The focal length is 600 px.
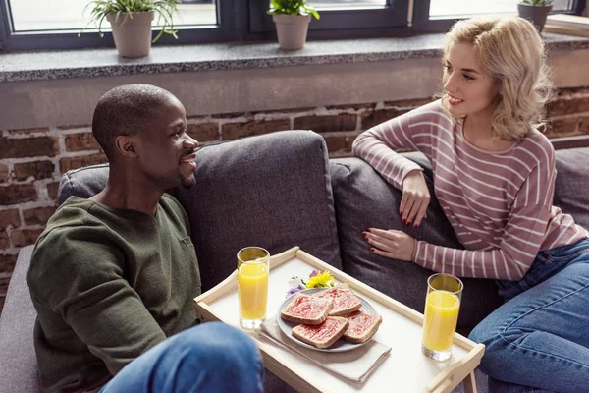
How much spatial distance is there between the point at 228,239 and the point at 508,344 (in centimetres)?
77

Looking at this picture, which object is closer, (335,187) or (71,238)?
(71,238)

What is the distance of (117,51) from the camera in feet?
6.92

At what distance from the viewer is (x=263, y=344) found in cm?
125

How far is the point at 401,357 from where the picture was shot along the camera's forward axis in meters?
1.24

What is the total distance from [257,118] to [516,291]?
3.41 feet

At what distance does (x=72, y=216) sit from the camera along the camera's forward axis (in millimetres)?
1290

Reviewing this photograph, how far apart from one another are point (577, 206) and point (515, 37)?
718mm

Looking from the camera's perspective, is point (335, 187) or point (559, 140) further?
point (559, 140)

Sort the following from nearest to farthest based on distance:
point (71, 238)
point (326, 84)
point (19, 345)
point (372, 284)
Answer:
point (71, 238) < point (19, 345) < point (372, 284) < point (326, 84)

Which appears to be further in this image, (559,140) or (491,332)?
(559,140)

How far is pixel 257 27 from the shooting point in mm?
2293

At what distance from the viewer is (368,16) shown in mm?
2408

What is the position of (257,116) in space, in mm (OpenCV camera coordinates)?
(-132, -286, 2160)

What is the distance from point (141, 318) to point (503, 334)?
2.94ft

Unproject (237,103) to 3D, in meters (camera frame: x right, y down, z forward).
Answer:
(-0.20, -0.32, 2.09)

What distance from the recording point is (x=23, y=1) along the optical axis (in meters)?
2.10

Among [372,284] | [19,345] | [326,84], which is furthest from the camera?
[326,84]

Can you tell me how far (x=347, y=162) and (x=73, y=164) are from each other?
922mm

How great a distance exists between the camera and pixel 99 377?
135 cm

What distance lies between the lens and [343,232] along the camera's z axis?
182cm

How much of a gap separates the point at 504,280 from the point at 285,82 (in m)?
0.98

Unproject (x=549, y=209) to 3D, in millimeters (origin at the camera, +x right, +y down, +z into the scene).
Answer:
(679, 35, 1611)
